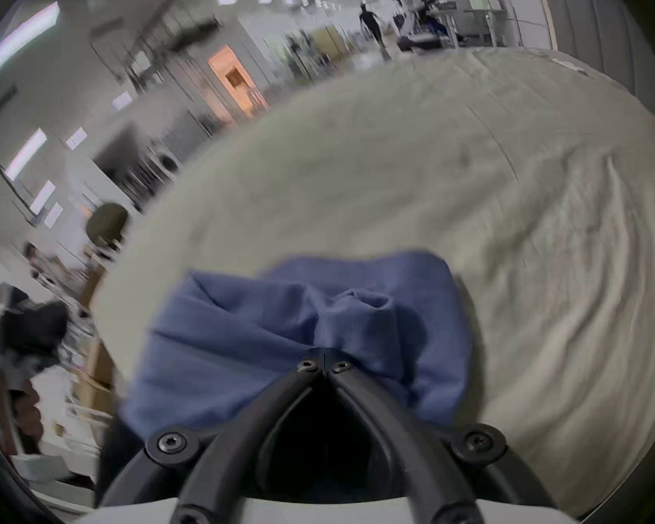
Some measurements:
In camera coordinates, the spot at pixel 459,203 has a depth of 16.5 centimeters.
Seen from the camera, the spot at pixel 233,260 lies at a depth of 25.3 centimeters.
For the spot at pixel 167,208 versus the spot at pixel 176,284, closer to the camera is the spot at pixel 176,284.
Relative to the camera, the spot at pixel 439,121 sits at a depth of 24.4 centimeters.
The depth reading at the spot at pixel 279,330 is 13.9 centimeters.
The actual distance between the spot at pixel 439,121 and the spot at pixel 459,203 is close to 17.1 centimeters.
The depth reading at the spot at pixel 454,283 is 13.5 centimeters.
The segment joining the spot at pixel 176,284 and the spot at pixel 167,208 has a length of 53.1 centimeters.
